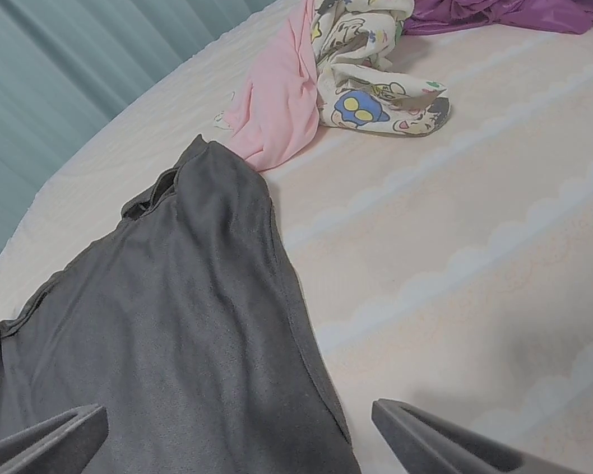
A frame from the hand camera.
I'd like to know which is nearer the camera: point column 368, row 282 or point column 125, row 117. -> Point column 368, row 282 is closer to the camera.
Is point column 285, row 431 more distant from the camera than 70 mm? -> Yes.
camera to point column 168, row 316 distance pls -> About 203 mm from the camera.
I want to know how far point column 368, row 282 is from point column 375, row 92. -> About 162 mm apart.
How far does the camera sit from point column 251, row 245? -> Its depth is about 209 mm.
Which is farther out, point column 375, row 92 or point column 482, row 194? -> point column 375, row 92
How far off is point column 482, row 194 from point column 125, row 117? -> I get 1084 mm.
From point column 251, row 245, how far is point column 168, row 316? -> roughly 86 mm
